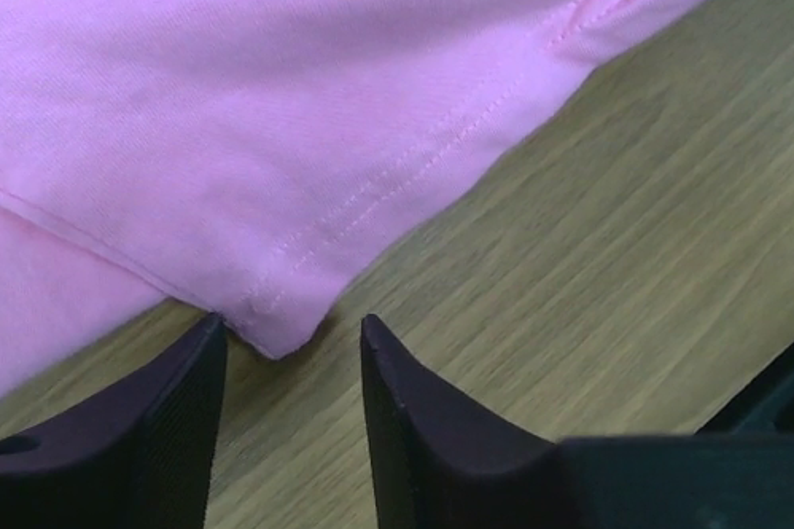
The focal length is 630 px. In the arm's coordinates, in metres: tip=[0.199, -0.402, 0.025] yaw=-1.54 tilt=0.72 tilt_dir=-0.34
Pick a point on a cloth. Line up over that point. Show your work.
Cloth: at (193, 83)
Where the gripper would land: (285, 324)
Error right in the picture ≈ -0.021 m
Error up in the picture ≈ 0.056 m
Picture right, in the arm's axes = (cos(yaw), sin(yaw)) = (cos(-1.54), sin(-1.54)) = (0.031, -1.000)
Picture up, in the arm's axes = (-sin(yaw), cos(yaw)) = (1.000, 0.031)
Move = error right × picture right + error up × picture up = -0.021 × (0.031, -1.000) + 0.056 × (1.000, 0.031) = (0.055, 0.023) m
New position = tip + move = (0.199, -0.402) + (0.055, 0.023) = (0.254, -0.379) m
Distance to move = √(0.055² + 0.023²) = 0.060 m
Lined up before the move (within 0.02 m)? 0.060 ≥ 0.02, so no
